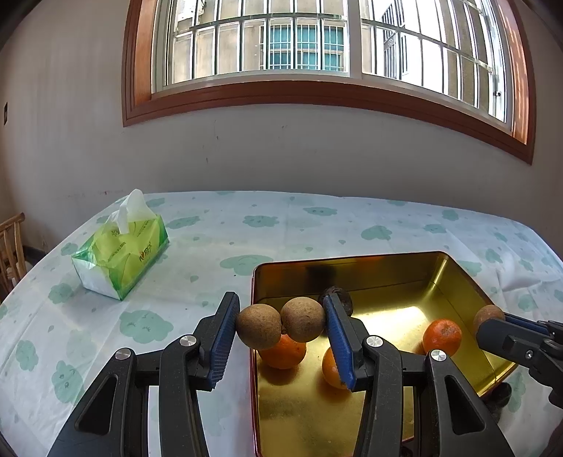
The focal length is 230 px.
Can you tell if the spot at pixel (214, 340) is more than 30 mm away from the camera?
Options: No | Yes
Yes
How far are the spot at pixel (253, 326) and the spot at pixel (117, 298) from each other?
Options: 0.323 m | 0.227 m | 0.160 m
0.227 m
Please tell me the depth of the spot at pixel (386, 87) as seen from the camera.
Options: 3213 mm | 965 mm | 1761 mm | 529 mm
529 mm
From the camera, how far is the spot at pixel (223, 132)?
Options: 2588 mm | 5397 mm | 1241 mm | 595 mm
595 mm
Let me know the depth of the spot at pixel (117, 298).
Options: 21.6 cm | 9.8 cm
21.6 cm
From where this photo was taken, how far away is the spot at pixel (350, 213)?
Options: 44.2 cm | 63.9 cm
44.2 cm
